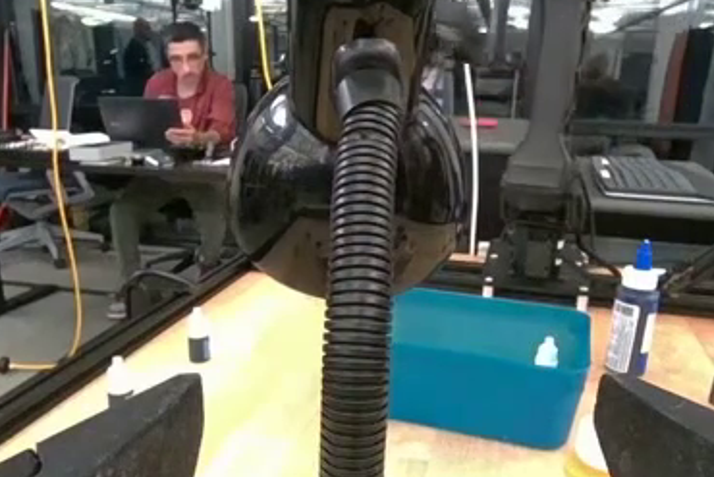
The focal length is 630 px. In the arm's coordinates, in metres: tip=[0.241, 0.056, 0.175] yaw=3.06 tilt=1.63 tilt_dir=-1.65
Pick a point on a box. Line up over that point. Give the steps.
Box: pixel (469, 387)
Going straight down, the gripper lands: below the image
Offset right in the image ≈ 0.079 m
Offset up in the image ≈ 0.312 m
Image right, in the arm's axes = (cos(yaw), sin(yaw)) = (cos(3.06), sin(3.06)) = (-0.997, 0.082)
Image up, in the arm's axes = (-sin(yaw), cos(yaw)) = (-0.082, -0.997)
Move = offset right × image right + offset up × image up = 0.079 × (-0.997, 0.082) + 0.312 × (-0.082, -0.997) = (-0.104, -0.305) m
New position = tip + move = (0.241, 0.056) + (-0.104, -0.305) = (0.137, -0.249) m
Length of the move = √((-0.104)² + (-0.305)²) = 0.322 m
Lined up to begin with (within 0.02 m)? 0.322 ≥ 0.02, so no
